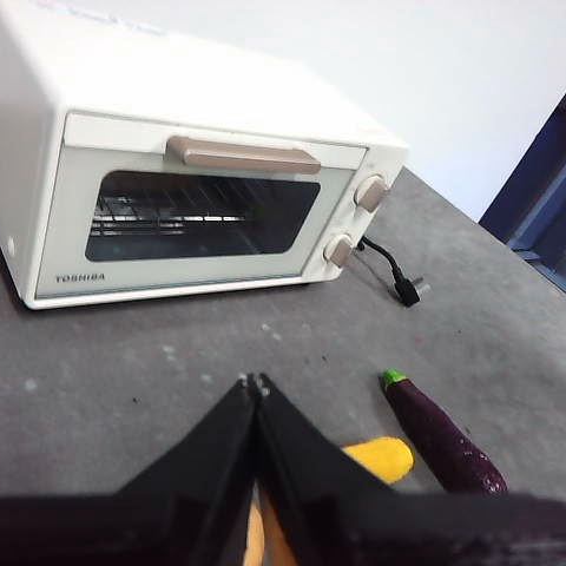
What side-to-side motion aligns the claw with the handle @ x=193, y=152? I need it in inches.
1.7 inches left
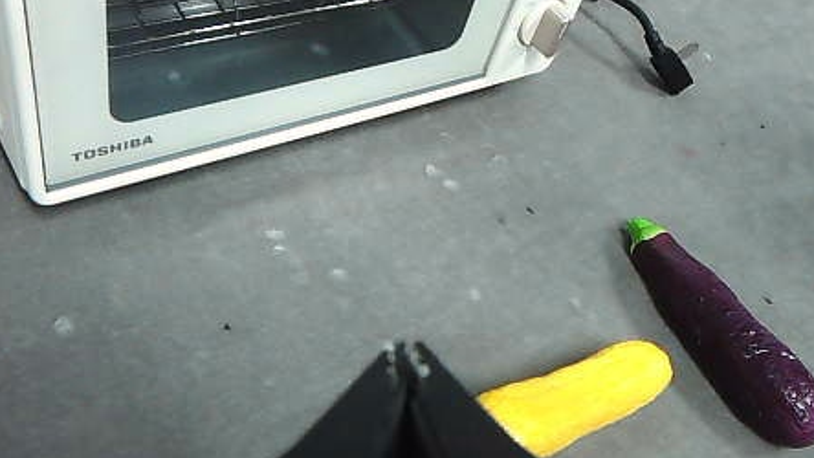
What side-to-side motion aligns the claw with the dark purple vegetable @ x=769, y=389? I need it in inches.
7.7 inches right
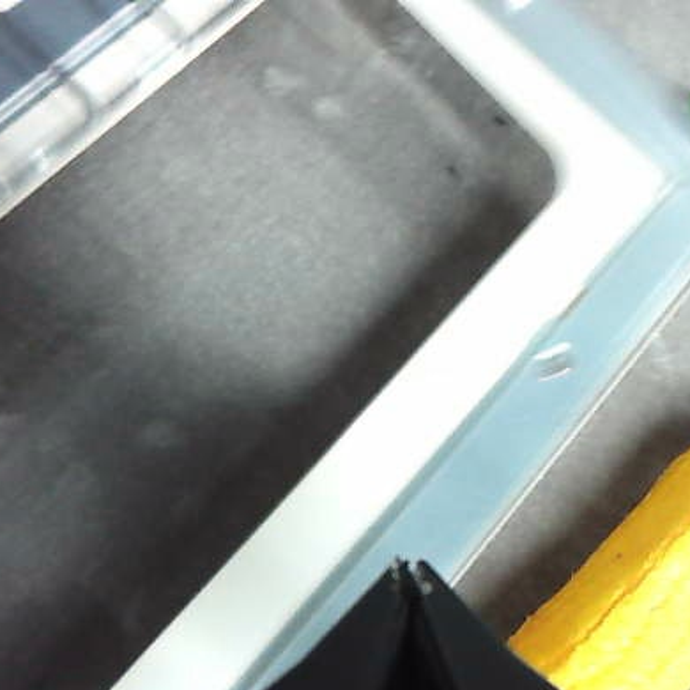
What side-to-side motion aligns the claw with the bumpy yellow corn cob @ x=630, y=632? I need it in inches.
2.1 inches right
